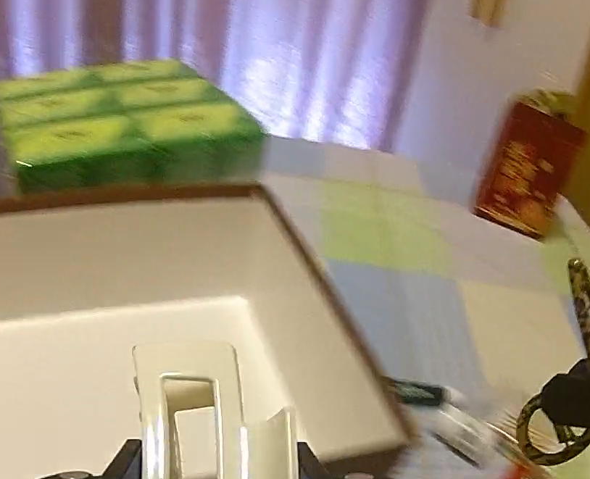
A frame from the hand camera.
Prompt: Which is nearer to the camera, would you say: the spot at (x=300, y=467) or the spot at (x=251, y=275)?
Response: the spot at (x=300, y=467)

Prompt: what's the real distance the spot at (x=196, y=5) to the spot at (x=31, y=30)
Response: 0.49 m

Prompt: Judging from the image, how far is the spot at (x=251, y=275) from the spot at (x=146, y=92)?
Response: 0.28 m

Prompt: Is it the spot at (x=31, y=30) or the spot at (x=146, y=92) that's farther from the camera?
Response: the spot at (x=31, y=30)

Prompt: Going by depth from the camera, is the spot at (x=196, y=5) the nearer one relative to the spot at (x=385, y=109)?
Response: yep

Prompt: How far back from the lens is the spot at (x=225, y=14)?
Response: 1.49 m

Prompt: What distance is there between the spot at (x=225, y=14) and the spot at (x=385, y=109)?
Response: 0.57 m

